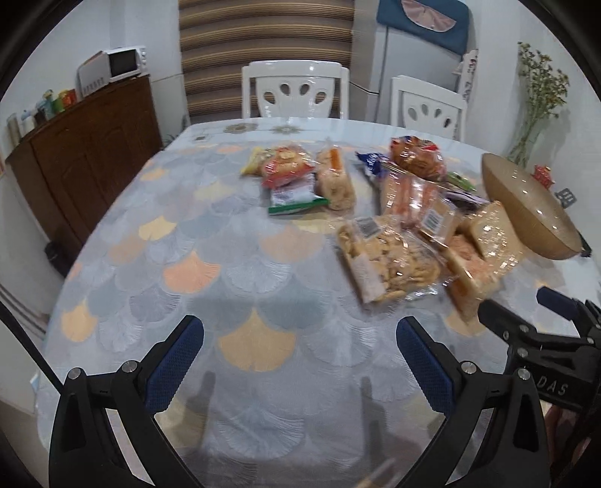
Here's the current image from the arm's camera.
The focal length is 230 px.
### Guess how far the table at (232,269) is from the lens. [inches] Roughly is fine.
I'd say 8 inches.

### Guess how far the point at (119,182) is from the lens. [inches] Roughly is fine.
I'd say 41 inches.

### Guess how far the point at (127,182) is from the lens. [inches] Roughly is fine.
I'd say 44 inches.

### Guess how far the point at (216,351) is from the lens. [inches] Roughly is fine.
I'd say 6 inches.

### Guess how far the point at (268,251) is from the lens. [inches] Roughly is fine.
I'd say 9 inches.

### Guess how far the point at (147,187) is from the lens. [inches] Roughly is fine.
I'd say 12 inches.

